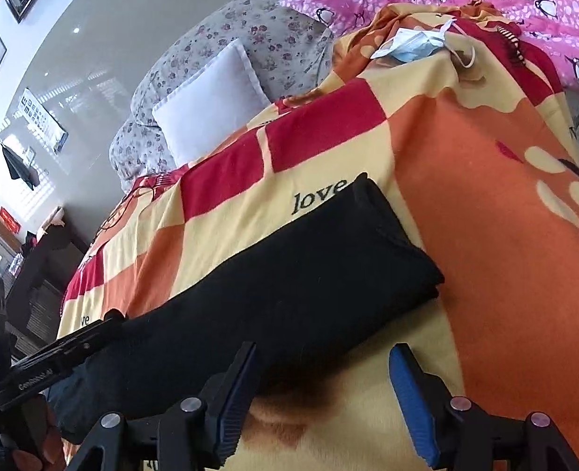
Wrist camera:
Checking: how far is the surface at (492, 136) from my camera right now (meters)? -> 0.152m from the camera.
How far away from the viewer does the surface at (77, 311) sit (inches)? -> Around 17.7in.
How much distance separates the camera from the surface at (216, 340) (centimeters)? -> About 15.6cm.
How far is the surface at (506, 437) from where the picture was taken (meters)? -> Approximately 0.048m.
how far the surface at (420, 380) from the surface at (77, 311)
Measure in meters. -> Around 0.608m.
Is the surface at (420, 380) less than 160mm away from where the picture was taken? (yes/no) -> Yes.
